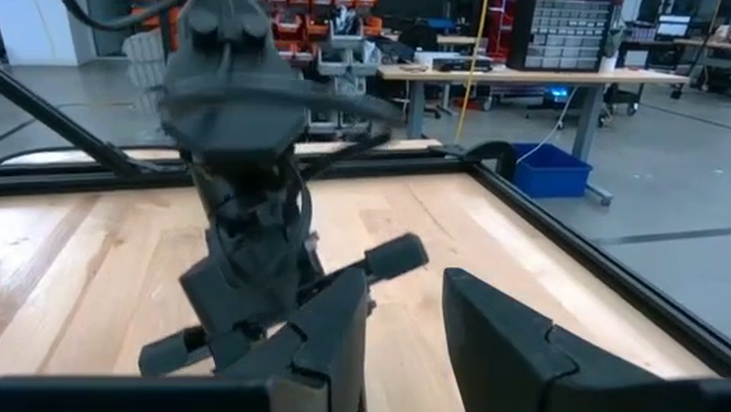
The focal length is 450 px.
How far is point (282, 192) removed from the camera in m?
0.236

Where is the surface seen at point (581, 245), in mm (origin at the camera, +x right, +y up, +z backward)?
(237, -44, -488)

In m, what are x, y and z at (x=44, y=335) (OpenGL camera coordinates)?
(-0.257, -0.104, -0.349)

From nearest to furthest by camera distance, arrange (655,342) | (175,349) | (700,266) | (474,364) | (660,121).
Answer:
(474,364) → (175,349) → (655,342) → (700,266) → (660,121)

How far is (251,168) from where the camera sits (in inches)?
8.63

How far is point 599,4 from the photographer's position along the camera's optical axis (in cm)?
223.3

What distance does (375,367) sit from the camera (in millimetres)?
334

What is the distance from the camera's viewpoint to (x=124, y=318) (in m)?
0.372

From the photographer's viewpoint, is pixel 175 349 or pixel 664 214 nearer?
pixel 175 349

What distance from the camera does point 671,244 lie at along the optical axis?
2385 millimetres

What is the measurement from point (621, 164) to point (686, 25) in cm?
220.3

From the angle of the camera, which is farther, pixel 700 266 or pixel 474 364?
pixel 700 266

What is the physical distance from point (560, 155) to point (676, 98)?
3.959 metres

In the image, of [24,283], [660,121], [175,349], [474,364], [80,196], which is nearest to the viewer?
[474,364]

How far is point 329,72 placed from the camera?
87.36 inches

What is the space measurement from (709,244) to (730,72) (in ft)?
13.666

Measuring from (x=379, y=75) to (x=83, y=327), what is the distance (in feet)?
6.984

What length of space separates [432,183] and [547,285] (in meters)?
0.281

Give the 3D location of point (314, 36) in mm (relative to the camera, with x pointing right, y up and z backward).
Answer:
(-250, 830, -2180)

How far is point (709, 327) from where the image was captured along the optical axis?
365 millimetres

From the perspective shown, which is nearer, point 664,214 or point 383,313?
point 383,313

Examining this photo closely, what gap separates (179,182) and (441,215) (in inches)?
14.69

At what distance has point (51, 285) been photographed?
0.408 metres
